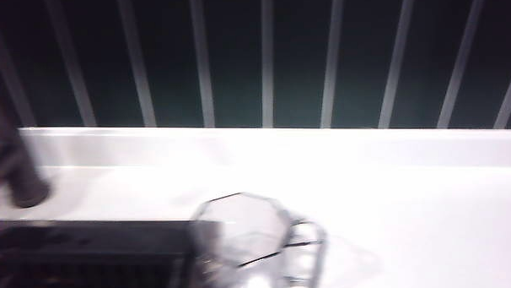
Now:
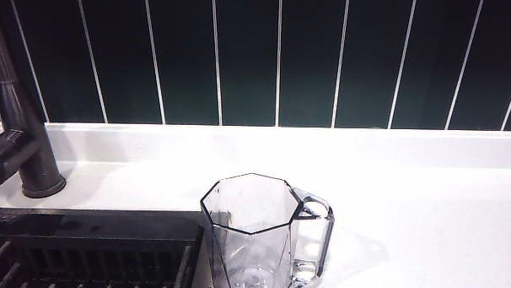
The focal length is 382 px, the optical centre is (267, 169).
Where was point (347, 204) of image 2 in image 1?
[340, 209]
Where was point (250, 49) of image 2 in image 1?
[238, 50]
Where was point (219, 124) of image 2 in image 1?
[208, 126]
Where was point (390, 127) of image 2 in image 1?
[384, 127]
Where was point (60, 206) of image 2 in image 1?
[47, 217]
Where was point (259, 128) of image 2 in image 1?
[249, 130]
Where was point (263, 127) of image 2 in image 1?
[253, 128]
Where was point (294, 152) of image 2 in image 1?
[286, 153]
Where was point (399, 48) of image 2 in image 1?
[393, 47]
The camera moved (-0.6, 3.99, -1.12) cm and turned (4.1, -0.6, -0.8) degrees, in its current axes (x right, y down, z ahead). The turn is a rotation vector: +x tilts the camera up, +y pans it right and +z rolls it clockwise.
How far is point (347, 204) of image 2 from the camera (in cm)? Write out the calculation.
Same point in image 1: (340, 209)
Lens distortion: small
Corrected for the turn = (340, 209) rotated by (-4.1, 0.6, 0.8) degrees = (344, 238)
Disparity in y = 238 − 204 = 34 px
Pixels from centre = 238 − 169 = 69 px
Depth = (focal length × move down − pixels from centre × move ahead) / disparity = (382 × 3.99 − 69 × (-1.12)) / 34 = (1524.18 − (-77.28)) / 34 = 1601.46 / 34 = 47.1 cm
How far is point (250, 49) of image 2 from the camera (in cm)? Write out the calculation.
Same point in image 1: (238, 50)
Lens distortion: small
Corrected for the turn = (238, 50) rotated by (-4.1, 0.6, 0.8) degrees = (244, 79)
Disparity in y = 79 − 49 = 30 px
Pixels from centre = 79 − 169 = -90 px
Depth = (focal length × move down − pixels from centre × move ahead) / disparity = (382 × 3.99 − (-90) × (-1.12)) / 30 = (1524.18 − 100.8) / 30 = 1423.38 / 30 = 47.4 cm
